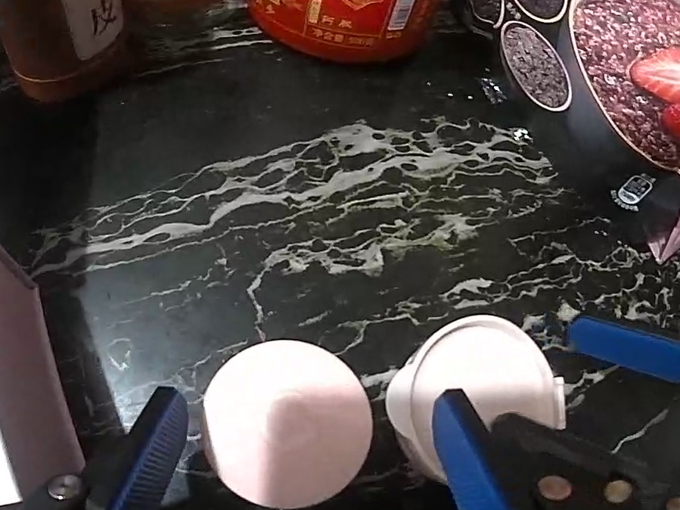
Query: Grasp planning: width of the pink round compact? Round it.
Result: Somewhere near 5 cm.
